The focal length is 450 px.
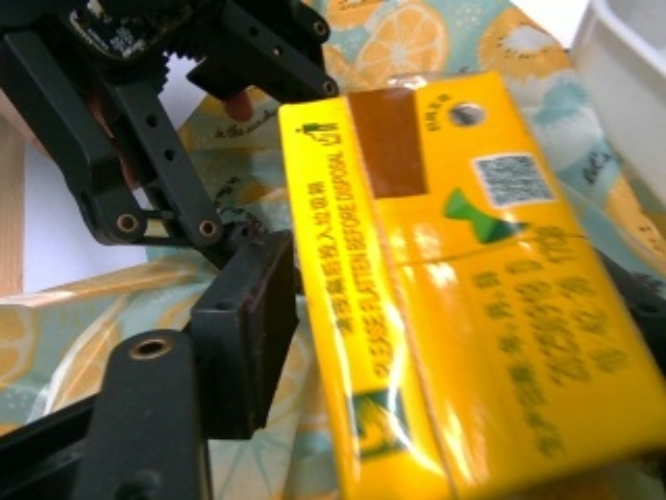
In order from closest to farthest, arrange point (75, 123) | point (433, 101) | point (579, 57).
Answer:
point (433, 101)
point (75, 123)
point (579, 57)

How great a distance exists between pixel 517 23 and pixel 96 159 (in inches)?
6.36

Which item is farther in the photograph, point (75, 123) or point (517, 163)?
point (75, 123)

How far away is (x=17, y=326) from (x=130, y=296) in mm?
32

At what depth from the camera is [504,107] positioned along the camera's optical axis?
72 millimetres

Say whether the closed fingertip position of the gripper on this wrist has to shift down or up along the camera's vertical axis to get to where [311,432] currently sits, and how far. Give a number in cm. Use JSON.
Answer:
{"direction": "down", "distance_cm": 5.1}

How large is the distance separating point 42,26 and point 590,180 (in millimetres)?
161

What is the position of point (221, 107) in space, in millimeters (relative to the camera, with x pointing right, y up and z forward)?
(-51, 66, 214)

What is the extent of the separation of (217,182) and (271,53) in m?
0.059

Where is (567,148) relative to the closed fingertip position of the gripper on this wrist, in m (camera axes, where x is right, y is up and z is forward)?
(0.061, 0.041, 0.037)

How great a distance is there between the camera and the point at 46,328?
146 mm

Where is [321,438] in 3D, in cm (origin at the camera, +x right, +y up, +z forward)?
(-0.3, -6.0, 14.4)

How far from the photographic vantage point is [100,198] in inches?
4.83

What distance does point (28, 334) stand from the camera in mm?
145

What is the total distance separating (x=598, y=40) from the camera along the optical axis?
0.476 feet

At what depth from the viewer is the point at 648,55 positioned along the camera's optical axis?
0.128m

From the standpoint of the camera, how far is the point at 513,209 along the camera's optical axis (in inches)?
2.40

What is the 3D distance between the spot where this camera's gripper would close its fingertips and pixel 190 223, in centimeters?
6.5

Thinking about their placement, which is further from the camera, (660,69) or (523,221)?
(660,69)

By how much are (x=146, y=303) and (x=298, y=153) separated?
0.326 ft

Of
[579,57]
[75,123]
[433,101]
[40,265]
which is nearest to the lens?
[433,101]

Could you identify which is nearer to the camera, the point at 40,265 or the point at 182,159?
the point at 182,159

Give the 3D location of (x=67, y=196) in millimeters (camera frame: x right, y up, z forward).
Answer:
(-116, 23, 210)

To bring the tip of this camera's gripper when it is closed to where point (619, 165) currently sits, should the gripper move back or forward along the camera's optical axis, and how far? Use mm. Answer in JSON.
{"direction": "forward", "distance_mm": 27}

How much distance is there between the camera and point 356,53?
22.8 centimetres

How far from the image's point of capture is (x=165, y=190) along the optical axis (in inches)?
5.27
